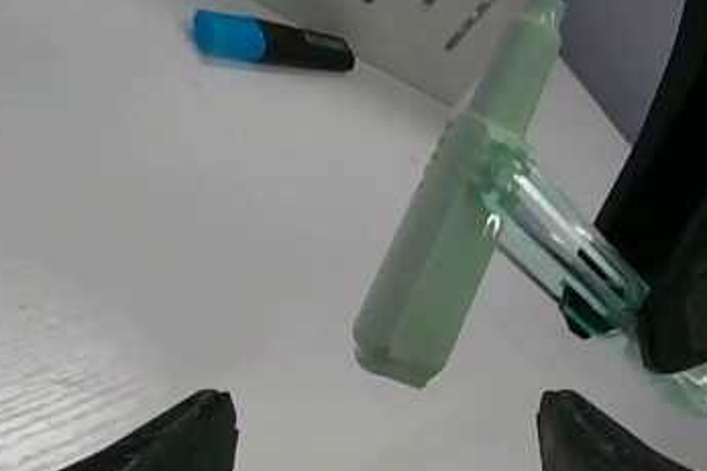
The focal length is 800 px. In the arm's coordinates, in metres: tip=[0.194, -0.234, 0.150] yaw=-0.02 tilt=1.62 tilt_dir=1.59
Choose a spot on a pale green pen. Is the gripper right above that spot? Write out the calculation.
Pale green pen: pixel (483, 194)
Going straight down, the gripper lands at: (383, 404)
Error right in the image ≈ -0.006 m (as if seen from straight overhead; perspective puts the point's pixel right of the landing spot)
Error up in the image ≈ 0.017 m
Image right, in the arm's axes = (cos(yaw), sin(yaw)) = (cos(-0.02), sin(-0.02)) = (1.000, -0.020)
Image up, in the arm's axes = (-sin(yaw), cos(yaw)) = (0.020, 1.000)
Move = error right · image right + error up · image up = -0.006 · (1.000, -0.020) + 0.017 · (0.020, 1.000) = (-0.006, 0.017) m
Goal = tip + move = (0.194, -0.234) + (-0.006, 0.017) = (0.188, -0.217) m
Length of the move = √((-0.006)² + 0.017²) = 0.018 m
Lined up (within 0.02 m)? 0.018 < 0.02, so yes
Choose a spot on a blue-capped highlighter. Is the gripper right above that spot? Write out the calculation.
Blue-capped highlighter: pixel (227, 35)
Going straight down, the gripper lands at: (383, 404)
Error right in the image ≈ -0.029 m
Error up in the image ≈ 0.295 m
Image right, in the arm's axes = (cos(yaw), sin(yaw)) = (cos(-0.02), sin(-0.02)) = (1.000, -0.020)
Image up, in the arm's axes = (-sin(yaw), cos(yaw)) = (0.020, 1.000)
Move = error right · image right + error up · image up = -0.029 · (1.000, -0.020) + 0.295 · (0.020, 1.000) = (-0.023, 0.296) m
Goal = tip + move = (0.194, -0.234) + (-0.023, 0.296) = (0.171, 0.062) m
Length of the move = √((-0.023)² + 0.296²) = 0.297 m
Lined up (within 0.02 m)? 0.297 ≥ 0.02, so no
